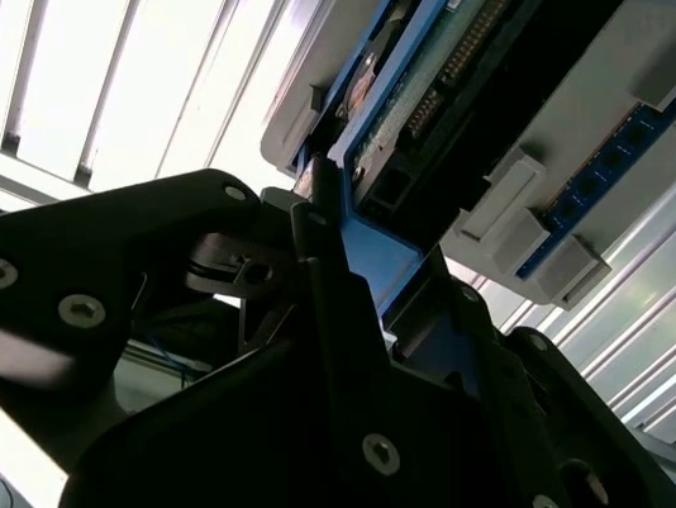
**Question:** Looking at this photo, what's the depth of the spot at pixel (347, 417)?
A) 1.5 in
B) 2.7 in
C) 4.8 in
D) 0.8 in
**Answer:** B

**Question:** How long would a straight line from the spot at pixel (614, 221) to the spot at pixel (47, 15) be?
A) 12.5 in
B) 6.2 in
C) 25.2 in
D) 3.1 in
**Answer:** A

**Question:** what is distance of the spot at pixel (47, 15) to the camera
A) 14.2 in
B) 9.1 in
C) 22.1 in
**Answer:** B

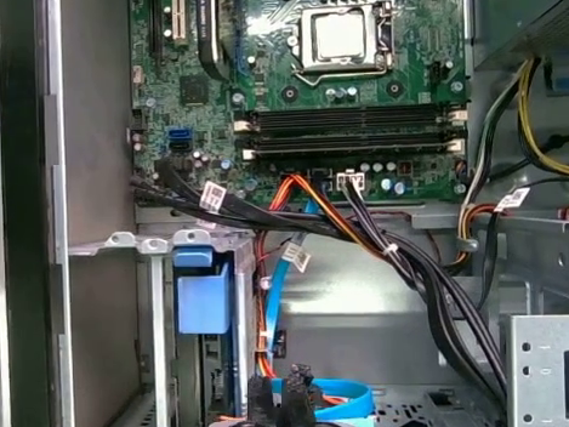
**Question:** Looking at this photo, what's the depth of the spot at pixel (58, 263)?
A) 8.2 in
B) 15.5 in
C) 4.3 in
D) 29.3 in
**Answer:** A

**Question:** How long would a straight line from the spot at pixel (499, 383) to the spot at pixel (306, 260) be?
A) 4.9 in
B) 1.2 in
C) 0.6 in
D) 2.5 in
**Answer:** A

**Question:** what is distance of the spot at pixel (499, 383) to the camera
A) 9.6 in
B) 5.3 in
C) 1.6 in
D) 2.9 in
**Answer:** A

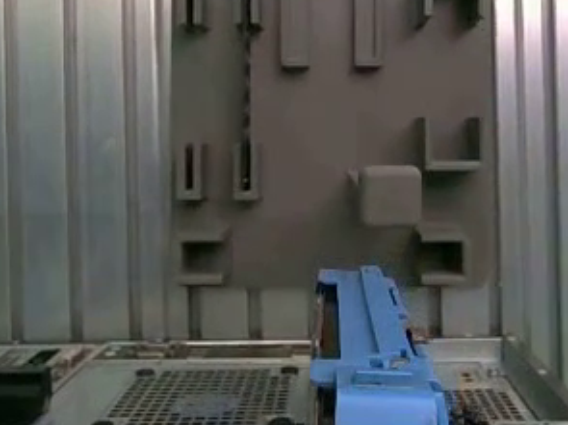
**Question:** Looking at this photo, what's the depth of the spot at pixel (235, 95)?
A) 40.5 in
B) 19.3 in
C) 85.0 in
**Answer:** B

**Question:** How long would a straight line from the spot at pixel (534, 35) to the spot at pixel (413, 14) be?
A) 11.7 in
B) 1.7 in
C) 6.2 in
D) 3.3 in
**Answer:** D

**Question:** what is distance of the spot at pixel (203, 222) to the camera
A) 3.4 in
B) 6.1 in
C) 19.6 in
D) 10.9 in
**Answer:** C

